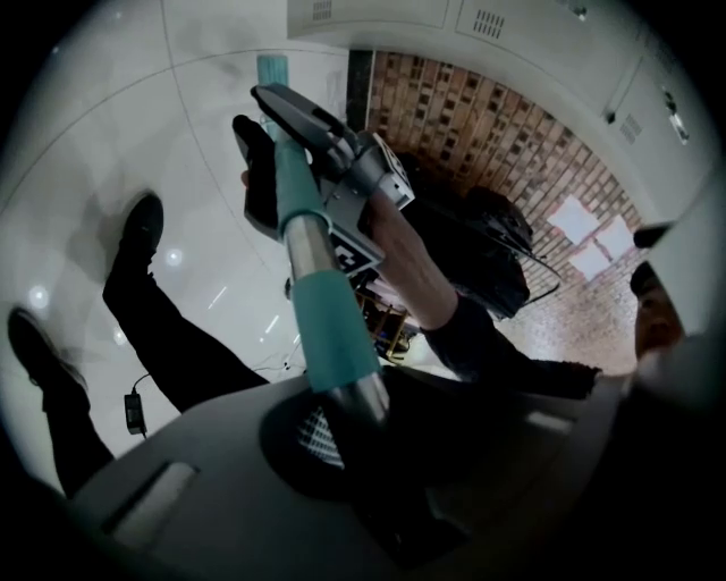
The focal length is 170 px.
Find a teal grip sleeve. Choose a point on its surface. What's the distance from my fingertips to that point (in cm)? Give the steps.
Where the fingertips would meet: pixel (375, 369), depth: about 11.0 cm
Teal grip sleeve: pixel (338, 352), depth: about 8.2 cm
Forward = object depth - fingertip depth = 8.2 - 11.0 = -2.8 cm
Right of the fingertips: about -2.0 cm
Down from the fingertips: about -2.3 cm
Total distance = sqrt(forward^2 + right^2 + down^2) = sqrt((-2.8)^2 + (-2.0)^2 + (-2.3)^2) = 4.1 cm
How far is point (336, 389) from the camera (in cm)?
7.6
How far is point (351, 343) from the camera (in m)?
0.085
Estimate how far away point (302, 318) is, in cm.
9.0
